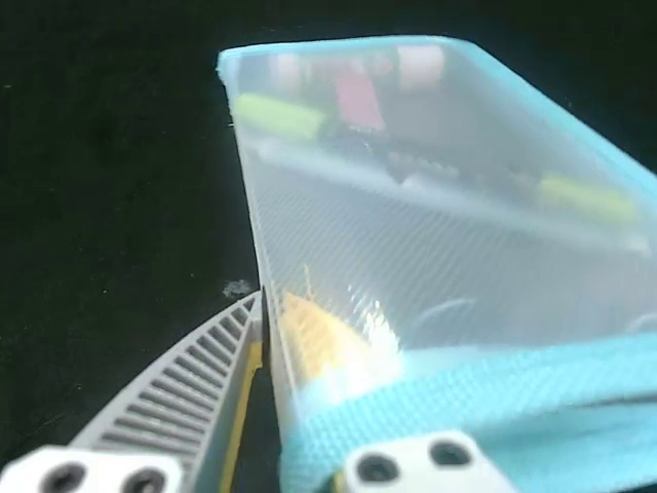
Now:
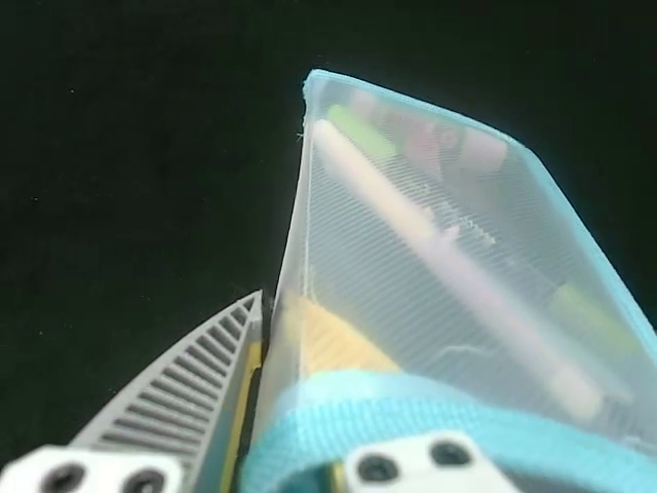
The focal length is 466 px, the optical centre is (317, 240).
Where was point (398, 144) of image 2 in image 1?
[326, 103]
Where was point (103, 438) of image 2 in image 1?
on the gripper
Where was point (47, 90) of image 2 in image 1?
out of view
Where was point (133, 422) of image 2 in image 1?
on the gripper
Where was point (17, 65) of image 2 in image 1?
out of view
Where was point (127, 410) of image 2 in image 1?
on the gripper
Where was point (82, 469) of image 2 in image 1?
on the gripper
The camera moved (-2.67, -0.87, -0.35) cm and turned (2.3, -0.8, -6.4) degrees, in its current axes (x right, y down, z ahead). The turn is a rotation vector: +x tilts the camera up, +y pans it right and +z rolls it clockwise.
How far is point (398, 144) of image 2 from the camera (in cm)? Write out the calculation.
Same point in image 1: (326, 103)
Lens distortion: small
Without the rotation = (326, 103) rotated by (-2.3, 0.8, 6.4) degrees = (346, 125)
Disparity in x = 346 - 398 = -52 px
Pixels from centre = 346 - 317 = 29 px
Depth = (focal length · move right - pixels from centre · move ahead) / disparity = (466 · (-2.67) - 29 · (-0.35)) / (-52) = (-1244.22 - (-10.15)) / (-52) = -1234.07 / (-52) = 23.7 cm
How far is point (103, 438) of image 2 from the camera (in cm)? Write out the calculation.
Same point in image 1: it moves with the camera, so can't triangulate
Depth by eye ≈ 8.2 cm
